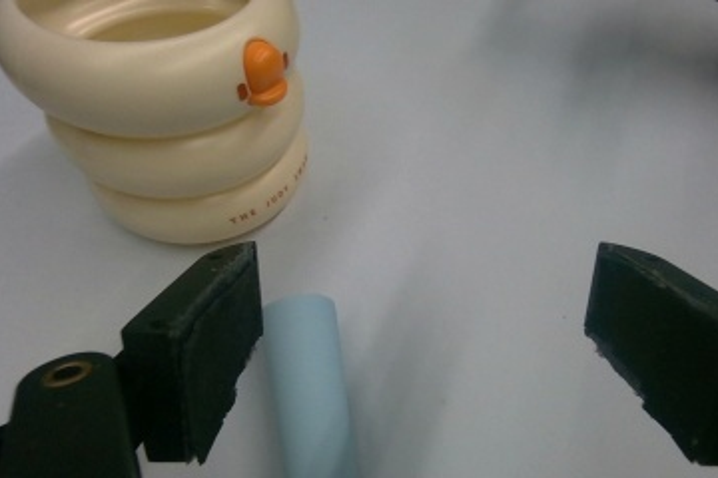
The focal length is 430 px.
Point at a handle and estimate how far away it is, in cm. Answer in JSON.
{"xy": [308, 383], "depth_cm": 15.3}
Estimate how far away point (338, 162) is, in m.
0.247
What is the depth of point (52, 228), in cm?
20.5
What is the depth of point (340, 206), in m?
0.229
